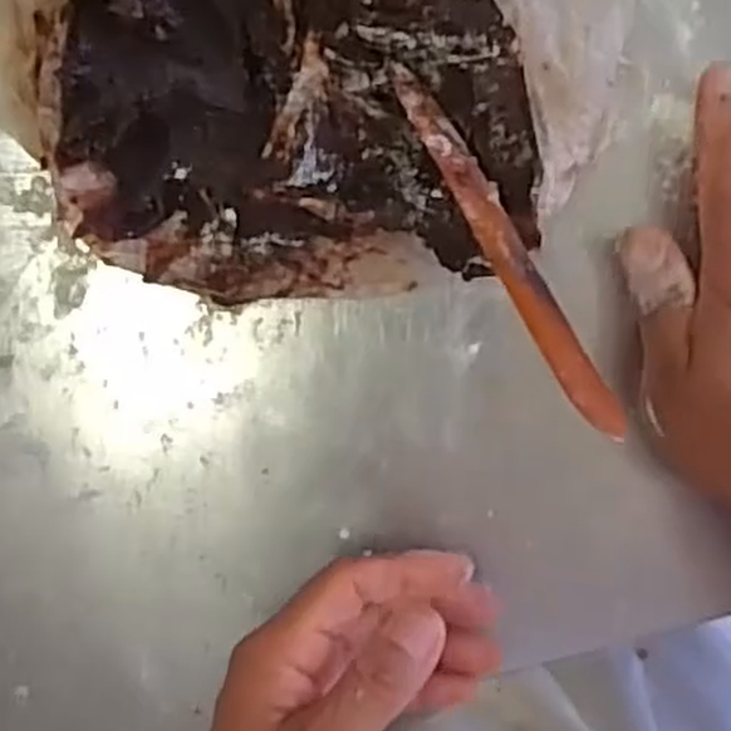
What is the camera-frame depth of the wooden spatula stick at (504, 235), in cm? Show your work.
Edge pixels: (395, 64), (616, 440)
Actual size across the line of sight ~ 15.8 cm
Size in the image = sqrt((616 - 395)**2 + (440 - 64)**2) = 436 px
Focal length ~ 920 px
Distance = focal length * actual size / size in the image = 920 * 15.8 / 436 = 33.3 cm
